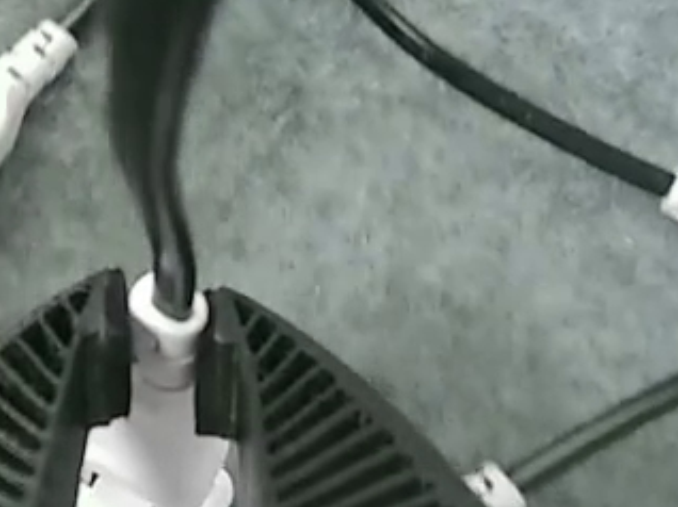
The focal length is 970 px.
Query: Range to the spot at (363, 478) in cm? Leave out the unit.
Result: 10.0
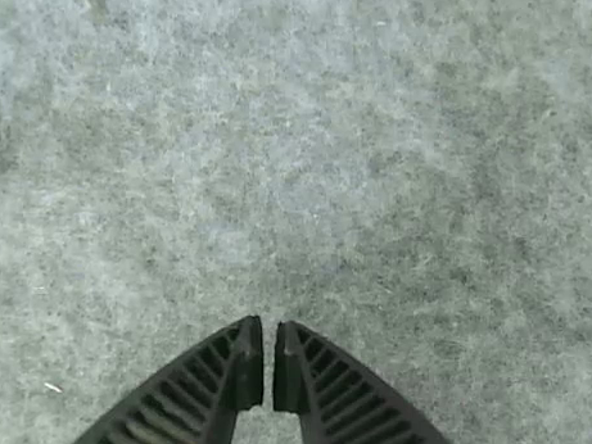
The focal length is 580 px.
Query: Range to the spot at (272, 26) in cm? Leave out the unit.
Result: 16.7
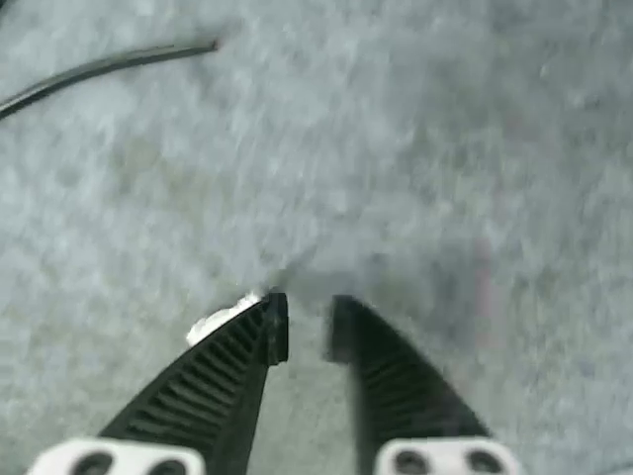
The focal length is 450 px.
Query: Range to the spot at (308, 328) in cm? Leave out the unit.
Result: 19.9
